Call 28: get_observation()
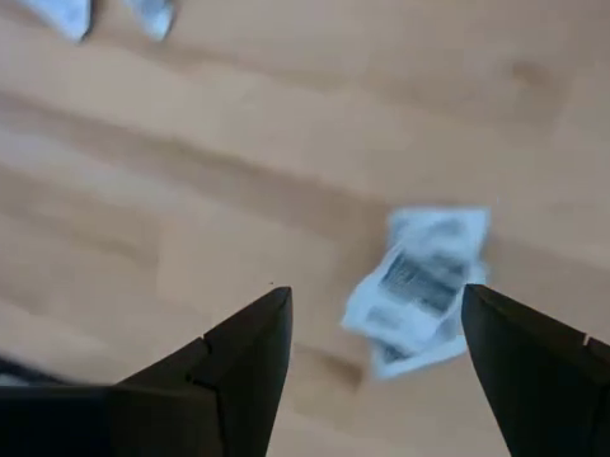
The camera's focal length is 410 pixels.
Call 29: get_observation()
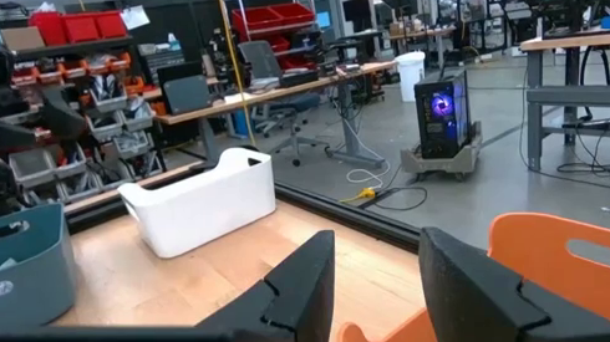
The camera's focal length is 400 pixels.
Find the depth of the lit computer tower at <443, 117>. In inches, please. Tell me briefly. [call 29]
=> Depth: 101.3 inches.
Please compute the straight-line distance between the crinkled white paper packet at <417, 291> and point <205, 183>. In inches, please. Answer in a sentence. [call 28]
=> I get 4.9 inches.
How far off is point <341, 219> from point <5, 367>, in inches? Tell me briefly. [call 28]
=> About 10.6 inches, straight-line.
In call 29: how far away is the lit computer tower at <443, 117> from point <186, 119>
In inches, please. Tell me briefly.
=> 65.0 inches
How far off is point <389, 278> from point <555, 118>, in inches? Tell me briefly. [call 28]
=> Roughly 4.0 inches in a straight line.
